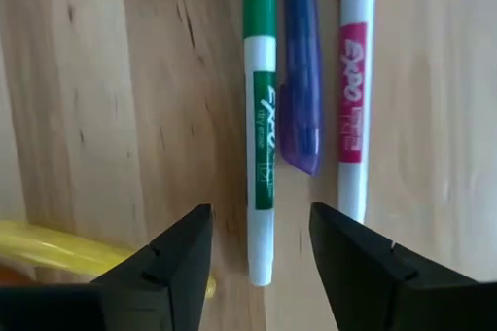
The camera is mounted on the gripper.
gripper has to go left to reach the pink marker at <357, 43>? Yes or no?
No.
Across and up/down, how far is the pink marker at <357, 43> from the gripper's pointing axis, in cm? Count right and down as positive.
[3, -6]
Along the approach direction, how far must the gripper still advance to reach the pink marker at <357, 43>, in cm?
2
